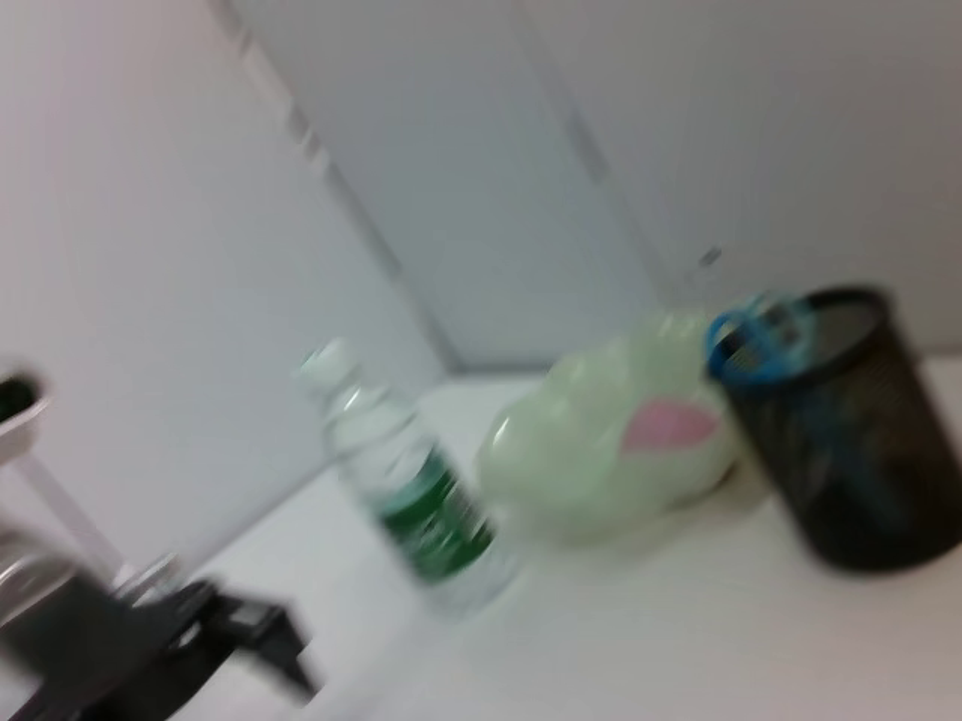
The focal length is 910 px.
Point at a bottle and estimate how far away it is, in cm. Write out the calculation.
Position in the image: (414, 487)
Edge pixels: (321, 349), (482, 604)
Apparent size = sqrt((482 - 321)**2 + (604 - 349)**2) = 302 px
True size ~ 17.8 cm
Distance from the camera = focal length * true size / apparent size = 910 * 17.8 / 302 = 53.6 cm
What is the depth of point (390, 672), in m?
0.528
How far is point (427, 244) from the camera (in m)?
0.896
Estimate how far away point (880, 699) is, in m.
0.335
